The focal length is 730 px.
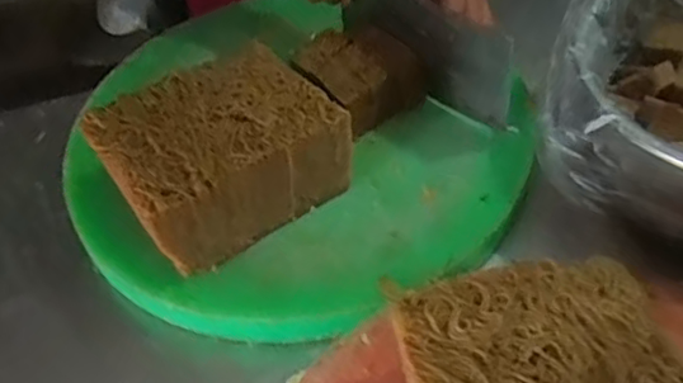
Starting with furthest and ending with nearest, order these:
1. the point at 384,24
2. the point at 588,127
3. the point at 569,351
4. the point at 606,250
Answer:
the point at 384,24 → the point at 606,250 → the point at 588,127 → the point at 569,351

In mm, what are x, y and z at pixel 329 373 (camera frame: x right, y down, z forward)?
(-8, 121, 484)

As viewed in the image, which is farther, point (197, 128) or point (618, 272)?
point (197, 128)

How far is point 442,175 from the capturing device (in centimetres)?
58.4

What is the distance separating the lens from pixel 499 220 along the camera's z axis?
0.547 metres

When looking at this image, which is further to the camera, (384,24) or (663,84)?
(384,24)

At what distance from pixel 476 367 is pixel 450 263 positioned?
0.473ft

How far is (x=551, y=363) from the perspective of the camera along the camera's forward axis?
15.63 inches

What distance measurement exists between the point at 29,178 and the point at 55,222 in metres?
0.065

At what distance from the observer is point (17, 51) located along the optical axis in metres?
1.710

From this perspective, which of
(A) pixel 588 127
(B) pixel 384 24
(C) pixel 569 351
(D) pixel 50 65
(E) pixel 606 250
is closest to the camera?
(C) pixel 569 351

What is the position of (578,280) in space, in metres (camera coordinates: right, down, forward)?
(0.137, 0.052, 0.422)

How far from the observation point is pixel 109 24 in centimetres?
174.0

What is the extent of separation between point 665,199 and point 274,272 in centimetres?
27.9

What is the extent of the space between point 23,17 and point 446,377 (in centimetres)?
159.7

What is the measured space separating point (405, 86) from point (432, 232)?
0.526 ft

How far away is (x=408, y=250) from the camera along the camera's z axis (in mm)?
546

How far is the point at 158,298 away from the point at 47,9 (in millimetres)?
1381

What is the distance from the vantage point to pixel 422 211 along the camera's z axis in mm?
564

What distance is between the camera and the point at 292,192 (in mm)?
555

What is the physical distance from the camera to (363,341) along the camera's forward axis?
0.495 m

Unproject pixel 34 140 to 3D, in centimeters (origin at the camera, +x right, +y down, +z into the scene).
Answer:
(-29.2, -4.9, 69.2)

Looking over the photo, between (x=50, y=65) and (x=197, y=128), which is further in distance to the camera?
(x=50, y=65)
